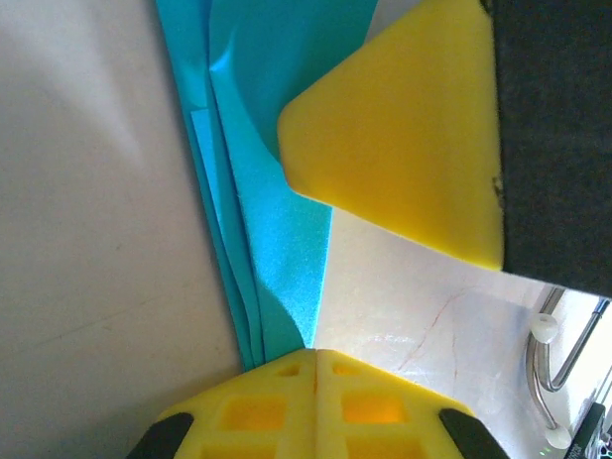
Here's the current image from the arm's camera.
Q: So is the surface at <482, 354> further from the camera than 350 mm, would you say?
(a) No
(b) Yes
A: (a) No
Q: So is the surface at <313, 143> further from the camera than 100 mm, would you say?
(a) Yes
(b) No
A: (b) No
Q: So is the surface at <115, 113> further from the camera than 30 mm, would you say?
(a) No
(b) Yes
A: (b) Yes
